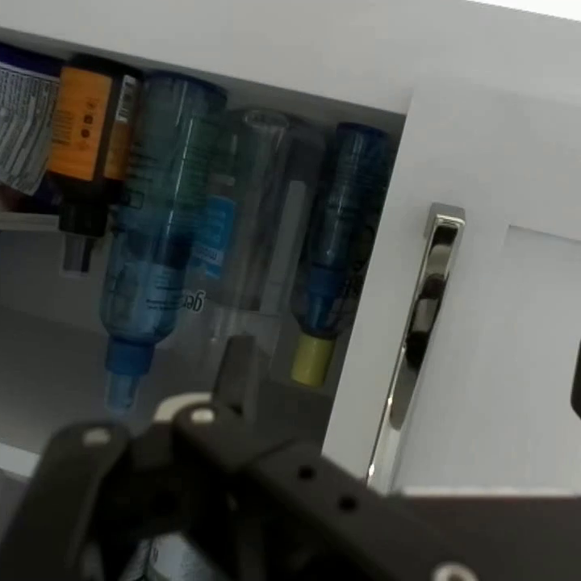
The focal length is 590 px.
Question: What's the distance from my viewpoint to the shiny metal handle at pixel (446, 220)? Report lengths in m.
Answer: The shiny metal handle at pixel (446, 220) sits about 0.242 m away.

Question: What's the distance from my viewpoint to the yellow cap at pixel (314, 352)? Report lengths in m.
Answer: The yellow cap at pixel (314, 352) sits about 0.405 m away.

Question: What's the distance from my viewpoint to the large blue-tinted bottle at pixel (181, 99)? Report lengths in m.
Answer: The large blue-tinted bottle at pixel (181, 99) sits about 0.325 m away.

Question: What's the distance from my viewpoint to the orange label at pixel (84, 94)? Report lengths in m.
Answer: The orange label at pixel (84, 94) sits about 0.321 m away.

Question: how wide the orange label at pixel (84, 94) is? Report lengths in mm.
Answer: I'd put it at 28 mm.

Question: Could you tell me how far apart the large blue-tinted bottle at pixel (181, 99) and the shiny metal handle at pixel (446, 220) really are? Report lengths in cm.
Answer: My estimate is 16.9 cm.

